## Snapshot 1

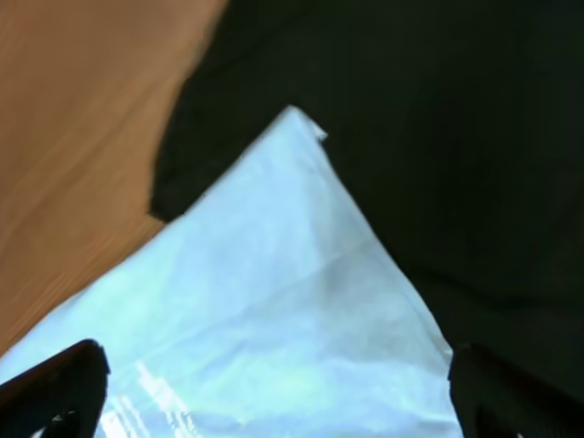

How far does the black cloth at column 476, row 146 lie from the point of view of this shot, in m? Roughly 0.287 m
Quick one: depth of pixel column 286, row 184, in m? Roughly 0.322 m
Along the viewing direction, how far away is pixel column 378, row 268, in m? Roughly 0.320 m
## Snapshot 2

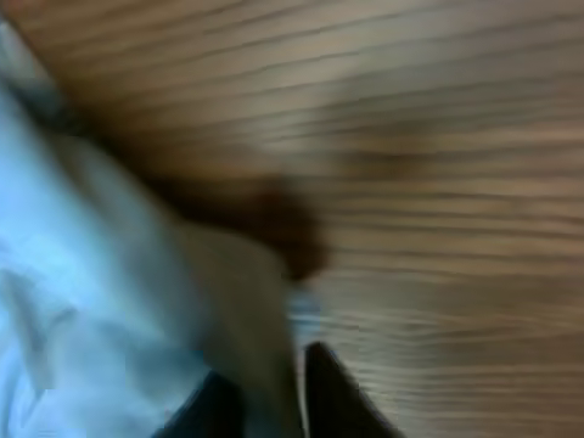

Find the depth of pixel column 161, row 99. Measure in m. Roughly 0.150 m
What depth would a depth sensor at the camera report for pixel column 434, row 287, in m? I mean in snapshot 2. Roughly 0.150 m
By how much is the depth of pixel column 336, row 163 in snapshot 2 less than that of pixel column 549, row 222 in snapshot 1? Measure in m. 0.140 m
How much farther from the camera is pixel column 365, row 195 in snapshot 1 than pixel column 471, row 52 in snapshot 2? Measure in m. 0.181 m
